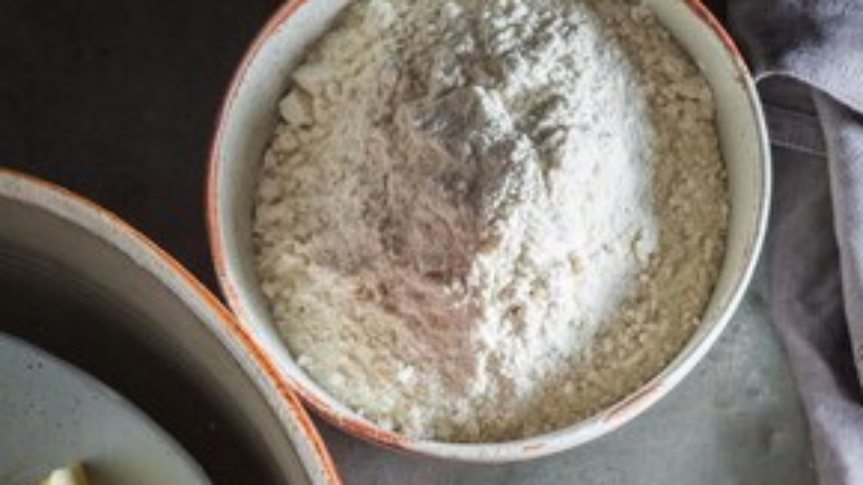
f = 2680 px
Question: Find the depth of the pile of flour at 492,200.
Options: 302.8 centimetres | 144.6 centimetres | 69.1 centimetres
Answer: 69.1 centimetres

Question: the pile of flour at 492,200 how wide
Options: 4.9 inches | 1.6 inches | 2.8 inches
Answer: 4.9 inches

